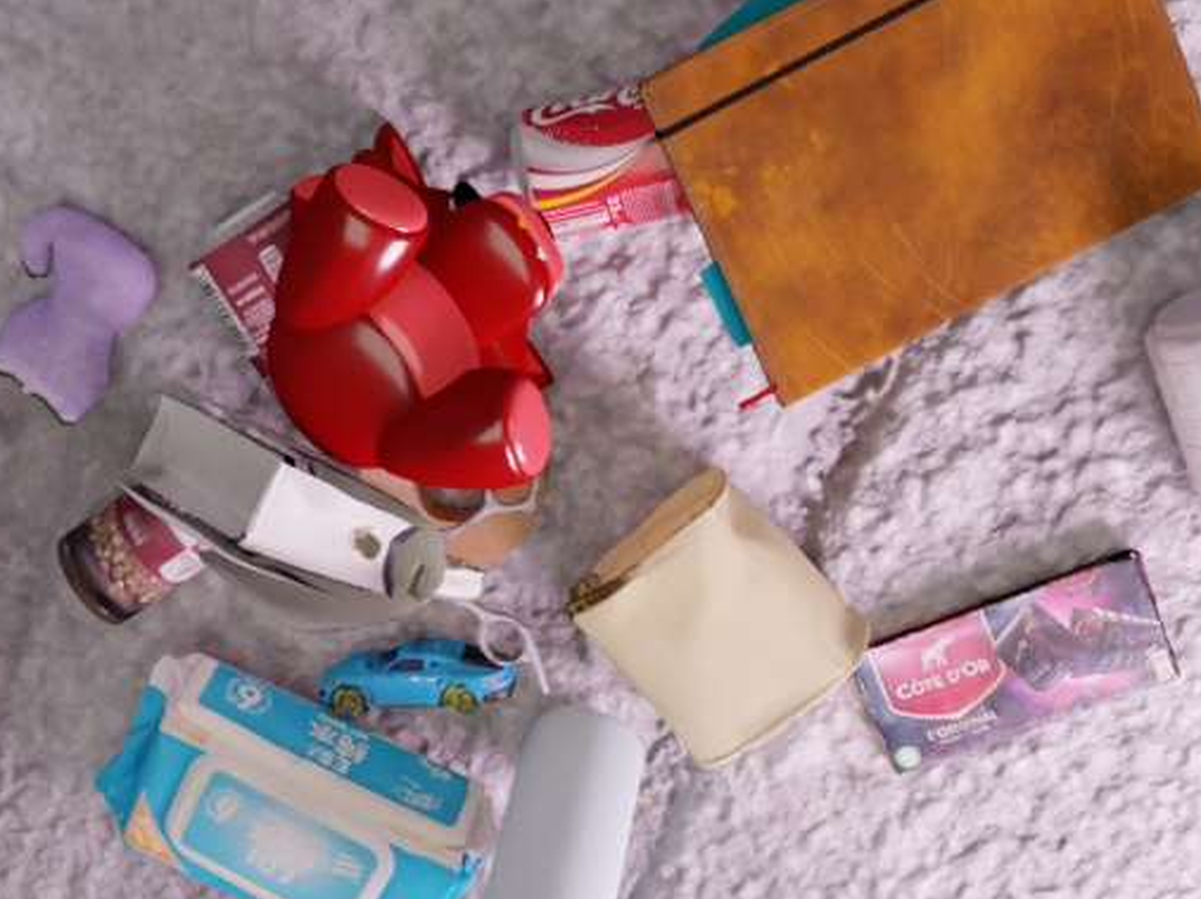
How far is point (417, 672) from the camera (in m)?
1.122
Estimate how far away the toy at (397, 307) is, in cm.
99.0
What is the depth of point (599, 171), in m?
0.988
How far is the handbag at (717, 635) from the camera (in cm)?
109.1
